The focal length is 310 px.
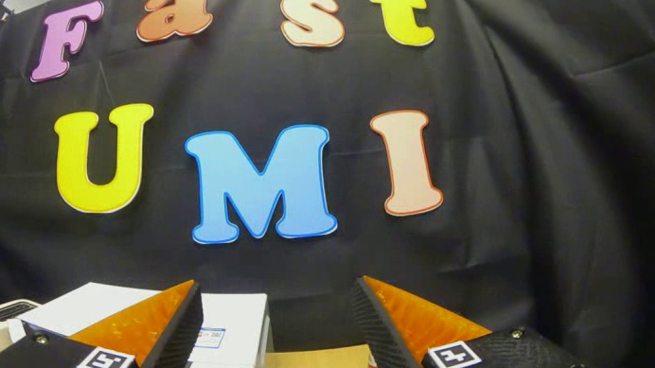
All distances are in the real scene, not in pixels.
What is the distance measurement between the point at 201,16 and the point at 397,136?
664 millimetres

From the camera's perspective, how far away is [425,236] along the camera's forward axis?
2.515 feet

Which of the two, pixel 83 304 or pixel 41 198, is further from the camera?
pixel 41 198

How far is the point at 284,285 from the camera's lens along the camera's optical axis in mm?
699

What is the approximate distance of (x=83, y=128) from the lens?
59.5cm

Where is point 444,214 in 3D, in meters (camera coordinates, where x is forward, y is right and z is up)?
(0.777, 0.318, -0.096)

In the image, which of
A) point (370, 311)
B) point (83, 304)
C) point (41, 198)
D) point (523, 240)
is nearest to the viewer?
point (370, 311)

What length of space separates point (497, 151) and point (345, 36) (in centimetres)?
57.4

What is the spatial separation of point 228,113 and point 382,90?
0.418 metres

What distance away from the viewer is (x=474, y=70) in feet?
2.639

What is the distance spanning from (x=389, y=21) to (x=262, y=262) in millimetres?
859

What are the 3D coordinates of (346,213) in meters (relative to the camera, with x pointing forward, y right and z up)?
(0.746, 0.049, -0.082)

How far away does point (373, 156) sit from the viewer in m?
0.770

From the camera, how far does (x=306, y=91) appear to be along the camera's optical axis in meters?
0.743

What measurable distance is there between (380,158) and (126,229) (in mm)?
676

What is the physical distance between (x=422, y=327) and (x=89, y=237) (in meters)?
0.807

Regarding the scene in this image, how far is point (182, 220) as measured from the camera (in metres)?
0.659

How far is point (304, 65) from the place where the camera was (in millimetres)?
744

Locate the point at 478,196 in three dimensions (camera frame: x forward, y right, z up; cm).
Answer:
(77.5, 42.4, -4.7)

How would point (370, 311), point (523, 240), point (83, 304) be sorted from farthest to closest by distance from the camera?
1. point (523, 240)
2. point (83, 304)
3. point (370, 311)

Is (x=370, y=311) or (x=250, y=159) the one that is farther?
(x=250, y=159)

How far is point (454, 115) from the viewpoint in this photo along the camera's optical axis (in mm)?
803
